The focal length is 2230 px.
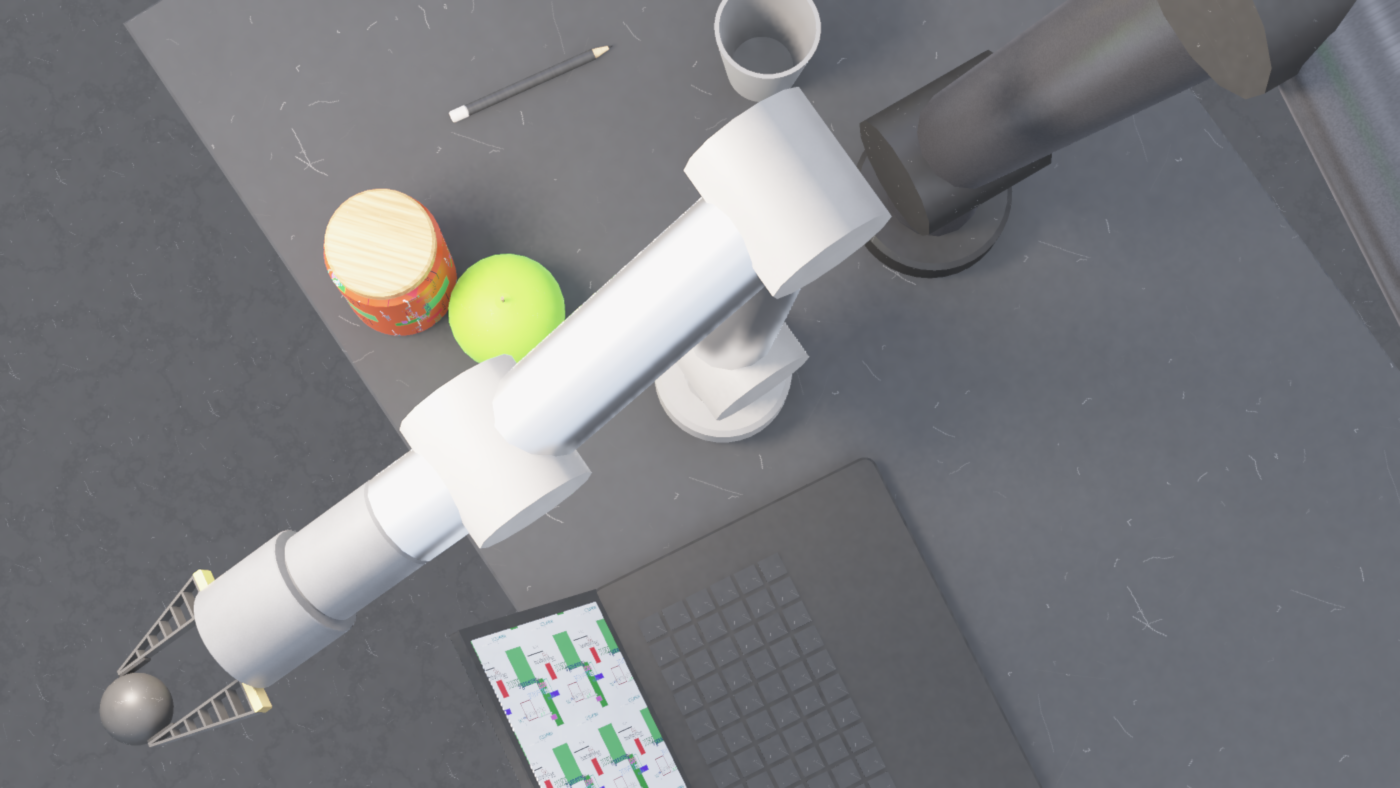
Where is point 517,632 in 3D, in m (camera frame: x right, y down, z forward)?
(-0.119, 0.155, 1.448)

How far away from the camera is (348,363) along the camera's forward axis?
2520 mm

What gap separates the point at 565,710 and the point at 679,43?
51.3 centimetres

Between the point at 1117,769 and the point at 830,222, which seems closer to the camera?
the point at 830,222

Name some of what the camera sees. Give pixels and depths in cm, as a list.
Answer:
- jar (390, 261): 148.9 cm
- pen (527, 83): 163.6 cm

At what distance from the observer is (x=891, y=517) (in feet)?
5.20

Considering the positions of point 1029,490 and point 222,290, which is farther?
point 222,290

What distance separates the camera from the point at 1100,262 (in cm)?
163.0

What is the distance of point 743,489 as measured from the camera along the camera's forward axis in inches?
62.94

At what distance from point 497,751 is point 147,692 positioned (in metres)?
1.17

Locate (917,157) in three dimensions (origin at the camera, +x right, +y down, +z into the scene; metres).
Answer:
(0.140, -0.152, 1.431)

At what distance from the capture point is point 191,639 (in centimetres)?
246.7

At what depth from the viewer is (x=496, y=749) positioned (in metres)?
2.45

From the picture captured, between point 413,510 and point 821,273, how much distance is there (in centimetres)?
26.2

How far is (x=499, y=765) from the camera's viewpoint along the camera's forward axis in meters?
2.45

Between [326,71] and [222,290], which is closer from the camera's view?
[326,71]

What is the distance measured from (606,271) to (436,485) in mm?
429

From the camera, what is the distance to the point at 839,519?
1.58 metres
